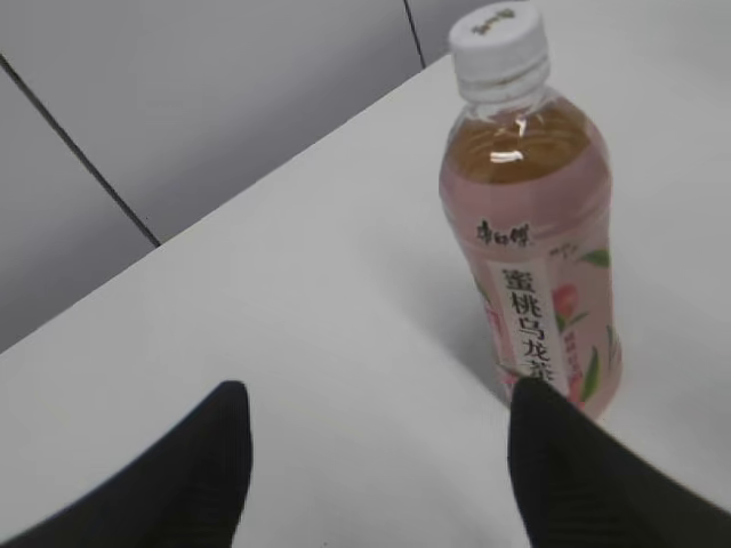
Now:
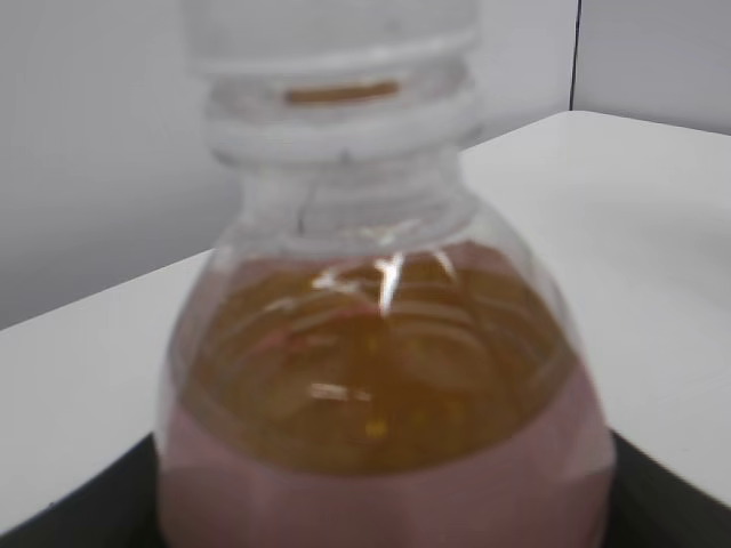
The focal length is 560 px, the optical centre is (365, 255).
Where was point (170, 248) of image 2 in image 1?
[328, 110]
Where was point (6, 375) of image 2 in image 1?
[262, 213]
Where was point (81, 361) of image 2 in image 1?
[305, 199]
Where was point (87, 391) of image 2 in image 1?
[316, 215]
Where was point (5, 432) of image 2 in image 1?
[278, 244]
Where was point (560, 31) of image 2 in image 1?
out of view
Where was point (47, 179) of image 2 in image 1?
[238, 74]
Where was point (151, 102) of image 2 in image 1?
out of view
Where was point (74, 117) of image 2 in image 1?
[246, 20]
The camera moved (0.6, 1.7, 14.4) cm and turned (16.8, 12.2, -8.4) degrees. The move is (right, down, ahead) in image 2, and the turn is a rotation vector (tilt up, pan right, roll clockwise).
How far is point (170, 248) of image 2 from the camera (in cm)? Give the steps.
In image 1: (328, 110)
Lens distortion: small
Corrected for the turn = (328, 110) rotated by (-16.8, -12.2, 8.4) degrees = (217, 263)
Disparity in x = 217 - 170 = 47 px
Pixels from centre = 217 - 365 = -148 px
Depth = (focal length * move right - pixels from centre * move ahead) / disparity = (560 * 0.6 - (-148) * 14.4) / 47 = (336 - (-2131.2)) / 47 = 2467.2 / 47 = 52.5 cm
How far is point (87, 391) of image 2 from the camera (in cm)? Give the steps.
In image 1: (316, 215)
Lens distortion: small
Corrected for the turn = (316, 215) rotated by (-16.8, -12.2, 8.4) degrees = (183, 367)
Disparity in x = 183 - 87 = 96 px
Pixels from centre = 183 - 365 = -182 px
Depth = (focal length * move right - pixels from centre * move ahead) / disparity = (560 * 0.6 - (-182) * 14.4) / 96 = (336 - (-2620.8)) / 96 = 2956.8 / 96 = 30.8 cm
